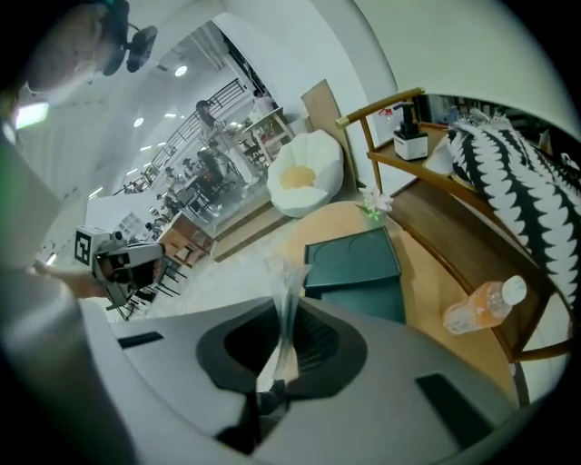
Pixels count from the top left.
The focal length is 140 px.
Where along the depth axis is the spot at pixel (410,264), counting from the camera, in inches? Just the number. 11.9
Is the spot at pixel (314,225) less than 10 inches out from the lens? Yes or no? no
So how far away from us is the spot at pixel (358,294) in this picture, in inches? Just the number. 12.1
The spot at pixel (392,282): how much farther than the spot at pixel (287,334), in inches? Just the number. 7.4
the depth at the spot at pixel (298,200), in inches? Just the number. 46.8
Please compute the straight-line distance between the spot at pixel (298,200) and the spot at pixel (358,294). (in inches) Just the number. 38.7
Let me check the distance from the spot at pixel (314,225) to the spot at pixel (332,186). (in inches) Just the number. 23.7
